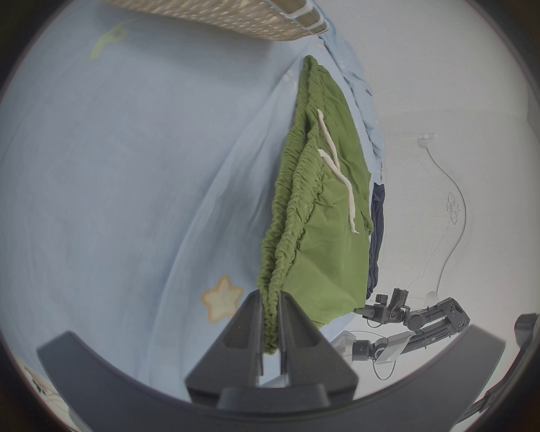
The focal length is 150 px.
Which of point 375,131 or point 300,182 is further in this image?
point 375,131

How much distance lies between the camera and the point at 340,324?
1.243ft

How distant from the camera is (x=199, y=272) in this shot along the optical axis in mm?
85

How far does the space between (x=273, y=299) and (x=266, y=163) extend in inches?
4.15

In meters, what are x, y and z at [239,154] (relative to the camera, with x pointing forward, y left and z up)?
(0.103, 0.022, 0.046)

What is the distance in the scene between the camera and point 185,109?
73 mm

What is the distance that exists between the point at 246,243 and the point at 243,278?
2.9 cm

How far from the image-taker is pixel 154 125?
0.202 feet

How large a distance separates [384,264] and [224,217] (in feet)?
3.594

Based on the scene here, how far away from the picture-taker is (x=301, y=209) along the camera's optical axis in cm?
11.6

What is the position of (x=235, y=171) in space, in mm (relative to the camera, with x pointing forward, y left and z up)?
(102, 25, 32)

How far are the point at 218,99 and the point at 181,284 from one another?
13.1 centimetres

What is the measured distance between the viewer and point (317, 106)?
0.153 metres

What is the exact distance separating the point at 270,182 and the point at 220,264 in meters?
0.080

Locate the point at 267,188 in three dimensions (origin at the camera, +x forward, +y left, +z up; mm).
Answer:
(125, 2, 23)

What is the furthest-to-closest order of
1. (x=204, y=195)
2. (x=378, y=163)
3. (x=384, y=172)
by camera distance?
(x=384, y=172) > (x=378, y=163) > (x=204, y=195)

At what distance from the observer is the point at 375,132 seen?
618 millimetres

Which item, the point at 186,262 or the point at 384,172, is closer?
the point at 186,262

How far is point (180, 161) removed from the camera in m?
0.075

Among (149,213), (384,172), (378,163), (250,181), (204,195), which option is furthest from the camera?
(384,172)

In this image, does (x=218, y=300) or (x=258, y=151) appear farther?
(x=258, y=151)

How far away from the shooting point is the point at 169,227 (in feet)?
0.238

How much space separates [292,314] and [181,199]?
0.088 meters
